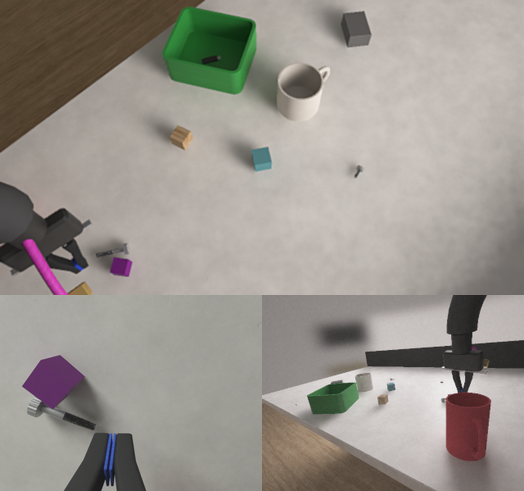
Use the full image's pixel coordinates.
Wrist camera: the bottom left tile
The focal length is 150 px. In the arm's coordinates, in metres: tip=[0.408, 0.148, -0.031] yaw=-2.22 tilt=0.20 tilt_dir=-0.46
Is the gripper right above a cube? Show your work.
Cube: pixel (52, 380)
Where the gripper would land: (120, 409)
Gap right in the image ≈ -0.044 m
Gap up in the image ≈ 0.035 m
Image right, in the arm's axes = (cos(yaw), sin(yaw)) = (cos(-2.22), sin(-2.22)) = (-0.605, -0.797)
Image up, in the arm's axes = (-sin(yaw), cos(yaw)) = (0.797, -0.605)
Move = gap right × image right + gap up × image up = -0.044 × (-0.605, -0.797) + 0.035 × (0.797, -0.605) = (0.055, 0.014) m
Goal = tip + move = (0.408, 0.148) + (0.055, 0.014) = (0.463, 0.162) m
Length of the move = √(0.055² + 0.014²) = 0.057 m
Lined up (within 0.02 m)? 0.057 ≥ 0.02, so no
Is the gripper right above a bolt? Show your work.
Bolt: pixel (41, 407)
Where the gripper would land: (120, 409)
Gap right in the image ≈ -0.066 m
Gap up in the image ≈ 0.006 m
Image right, in the arm's axes = (cos(yaw), sin(yaw)) = (cos(-2.22), sin(-2.22)) = (-0.605, -0.797)
Image up, in the arm's axes = (-sin(yaw), cos(yaw)) = (0.797, -0.605)
Move = gap right × image right + gap up × image up = -0.066 × (-0.605, -0.797) + 0.006 × (0.797, -0.605) = (0.045, 0.049) m
Goal = tip + move = (0.408, 0.148) + (0.045, 0.049) = (0.453, 0.197) m
Length of the move = √(0.045² + 0.049²) = 0.067 m
Lined up (within 0.02 m)? 0.067 ≥ 0.02, so no
